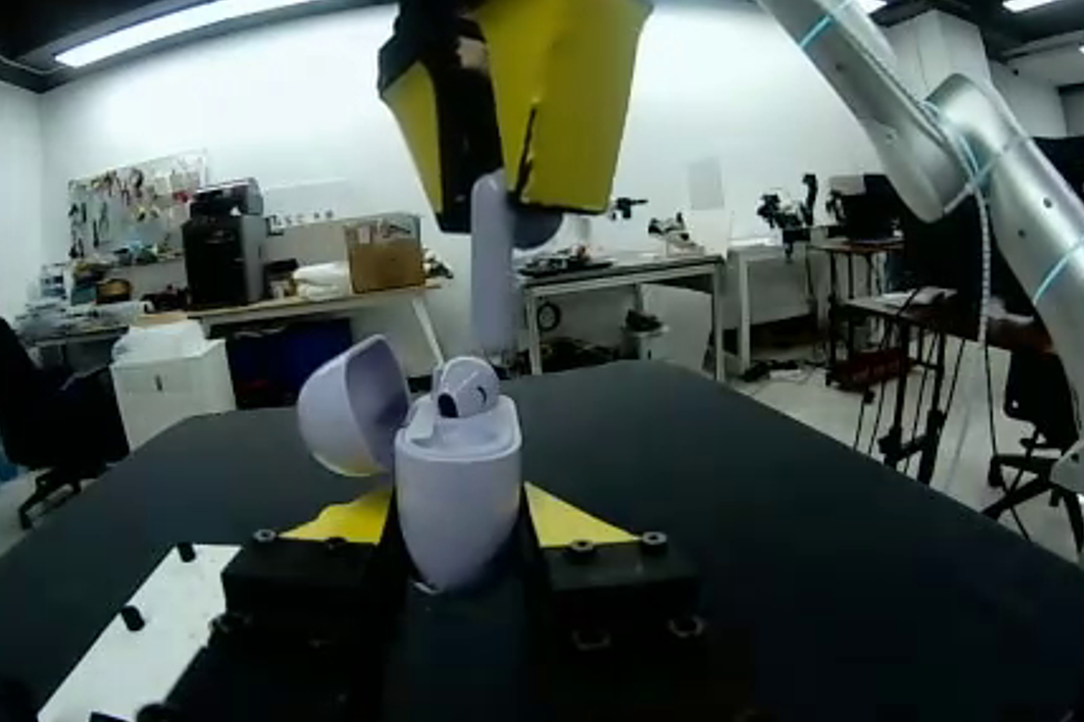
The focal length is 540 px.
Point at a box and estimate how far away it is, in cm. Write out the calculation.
Location: (383, 247)
Edge pixels: (348, 258), (420, 247)
Span in pixels = sqrt((420 - 348)**2 + (258 - 247)**2) = 73 px
True span ~ 34.3 cm
Depth = focal length * true span / span in pixels = 540 * 34.3 / 73 = 253.7 cm
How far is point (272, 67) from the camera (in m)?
3.014
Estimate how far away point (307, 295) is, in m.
2.544
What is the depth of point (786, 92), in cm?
313.3
